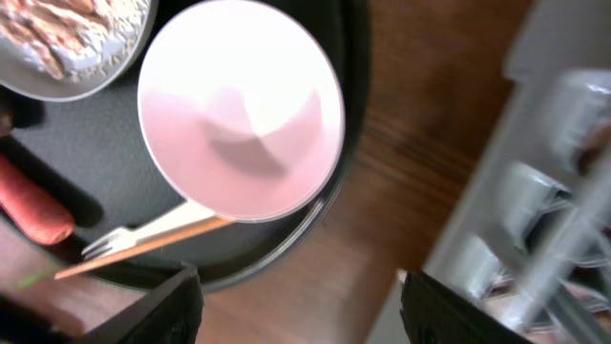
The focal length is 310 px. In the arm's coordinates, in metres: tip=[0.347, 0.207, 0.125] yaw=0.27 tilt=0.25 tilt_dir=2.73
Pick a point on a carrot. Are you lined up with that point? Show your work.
Carrot: at (41, 216)
Spot straight below the gripper: (337, 179)
Offset right in the image ≈ -0.245 m
Offset up in the image ≈ -0.048 m
Image right, in the arm's axes = (cos(yaw), sin(yaw)) = (cos(0.27), sin(0.27)) = (0.964, 0.267)
Image up, in the arm's axes = (-sin(yaw), cos(yaw)) = (-0.267, 0.964)
Move = offset right × image right + offset up × image up = -0.245 × (0.964, 0.267) + (-0.048) × (-0.267, 0.964) = (-0.223, -0.112) m
New position = tip + move = (0.347, 0.207) + (-0.223, -0.112) = (0.124, 0.095) m
Distance to move = √((-0.223)² + (-0.112)²) = 0.250 m
Lined up (within 0.02 m)? 0.250 ≥ 0.02, so no
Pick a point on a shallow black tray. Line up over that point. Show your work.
Shallow black tray: at (77, 149)
Spot straight below the gripper: (337, 179)
Offset right in the image ≈ -0.219 m
Offset up in the image ≈ 0.006 m
Image right, in the arm's axes = (cos(yaw), sin(yaw)) = (cos(0.27), sin(0.27)) = (0.964, 0.267)
Image up, in the arm's axes = (-sin(yaw), cos(yaw)) = (-0.267, 0.964)
Move = offset right × image right + offset up × image up = -0.219 × (0.964, 0.267) + 0.006 × (-0.267, 0.964) = (-0.213, -0.053) m
New position = tip + move = (0.347, 0.207) + (-0.213, -0.053) = (0.134, 0.154) m
Distance to move = √((-0.213)² + (-0.053)²) = 0.219 m
Lined up before moving (within 0.02 m)? 0.219 ≥ 0.02, so no
